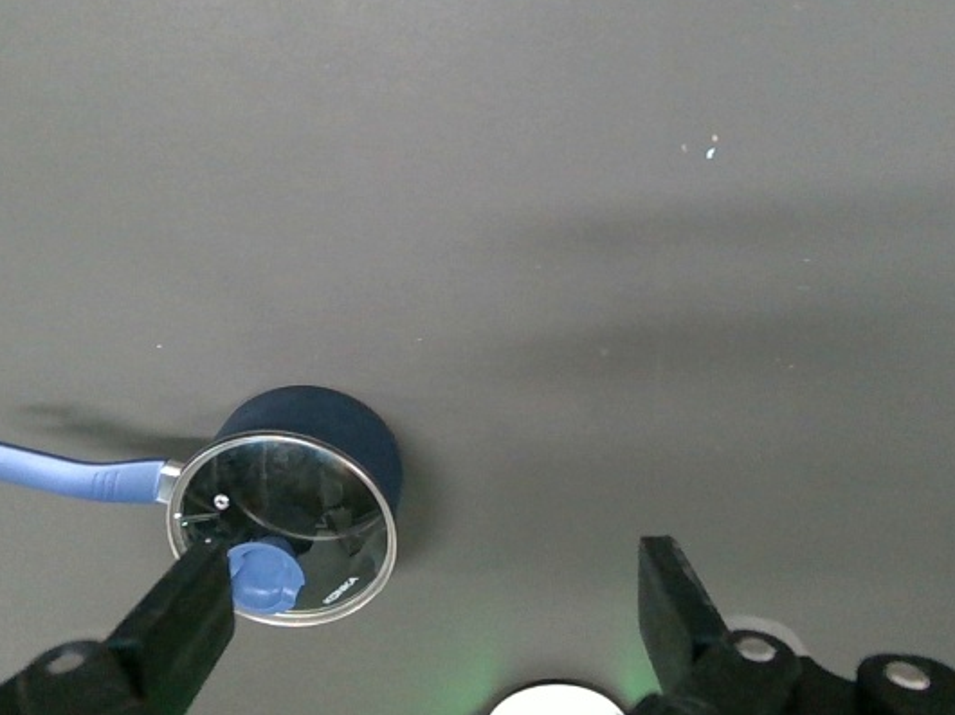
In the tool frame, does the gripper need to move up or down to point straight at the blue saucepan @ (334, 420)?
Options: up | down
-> down
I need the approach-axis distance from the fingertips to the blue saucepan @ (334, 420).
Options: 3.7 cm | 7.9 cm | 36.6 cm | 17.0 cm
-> 36.6 cm
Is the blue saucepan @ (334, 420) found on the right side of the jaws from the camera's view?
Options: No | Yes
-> No
